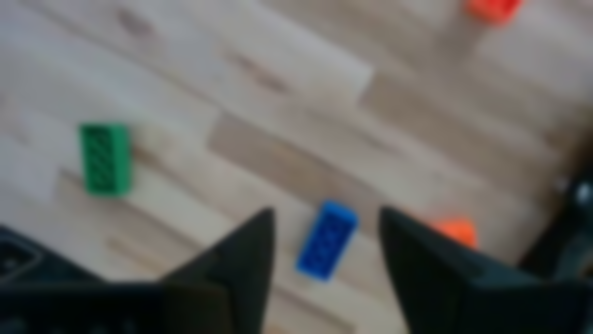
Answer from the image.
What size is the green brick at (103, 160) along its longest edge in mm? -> About 65 millimeters
